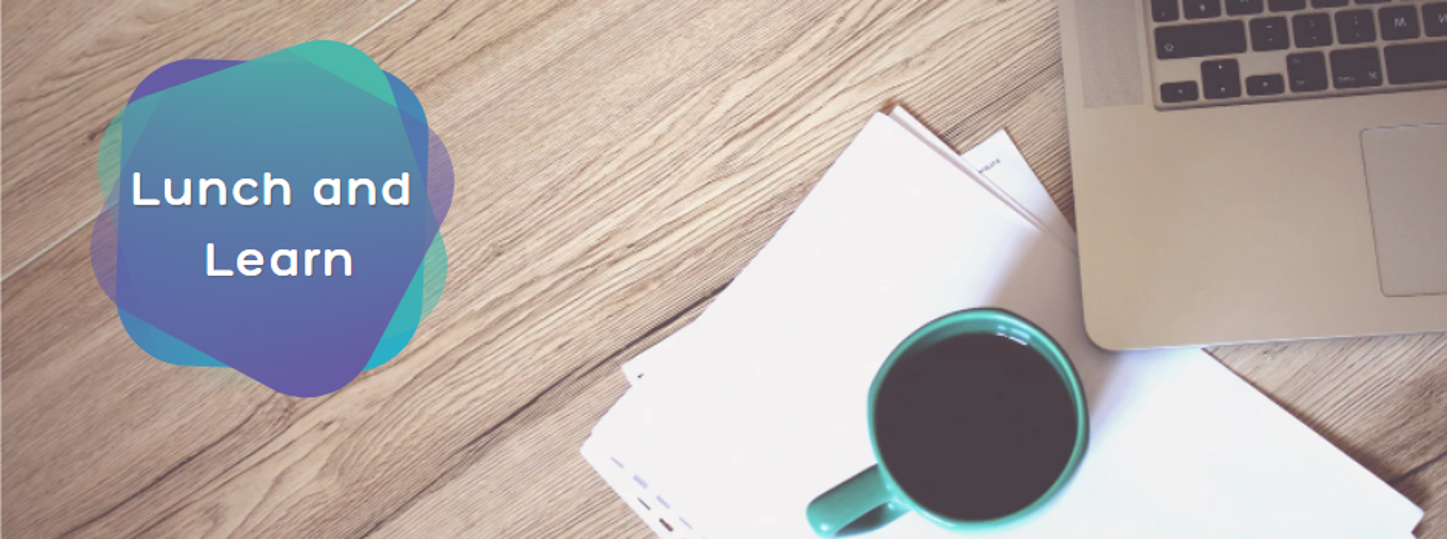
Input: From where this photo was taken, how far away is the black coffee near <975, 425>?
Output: 42.3 centimeters
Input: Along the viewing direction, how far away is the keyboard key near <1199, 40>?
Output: 44.3 centimeters
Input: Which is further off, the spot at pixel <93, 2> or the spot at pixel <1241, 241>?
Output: The spot at pixel <93, 2>
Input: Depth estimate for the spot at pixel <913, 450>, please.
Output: 41.9 centimeters
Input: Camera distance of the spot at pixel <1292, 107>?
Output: 43.7 centimeters
